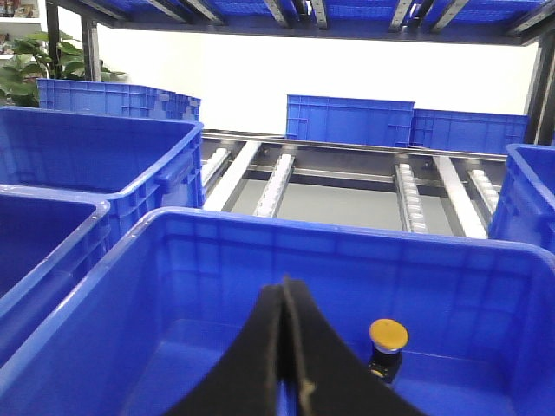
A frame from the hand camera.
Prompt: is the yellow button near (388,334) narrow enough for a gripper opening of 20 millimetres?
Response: No

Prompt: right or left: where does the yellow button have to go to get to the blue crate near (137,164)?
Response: Left

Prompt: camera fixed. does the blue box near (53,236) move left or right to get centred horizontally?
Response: Right

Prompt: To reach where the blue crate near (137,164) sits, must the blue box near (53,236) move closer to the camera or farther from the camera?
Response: Farther

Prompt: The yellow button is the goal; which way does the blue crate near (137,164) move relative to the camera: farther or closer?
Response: Closer

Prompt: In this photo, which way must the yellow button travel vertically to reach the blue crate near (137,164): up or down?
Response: Up

